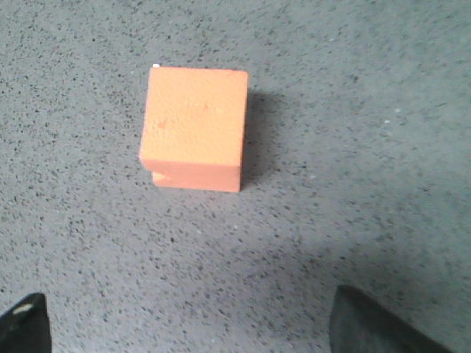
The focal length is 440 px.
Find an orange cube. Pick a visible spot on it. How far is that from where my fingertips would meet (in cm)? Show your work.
Where the fingertips would meet: pixel (200, 323), depth: about 11.7 cm
Orange cube: pixel (195, 116), depth: about 25.7 cm
Ahead = object depth - fingertip depth = 25.7 - 11.7 = 14.0 cm
Right of the fingertips: about 0.0 cm
Down from the fingertips: about -8.3 cm
Distance = sqrt(ahead^2 + right^2 + down^2) = sqrt(14.0^2 + 0.0^2 + (-8.3)^2) = 16.3 cm
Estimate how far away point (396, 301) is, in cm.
27.9
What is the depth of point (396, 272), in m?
0.28
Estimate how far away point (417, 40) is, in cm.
31.9
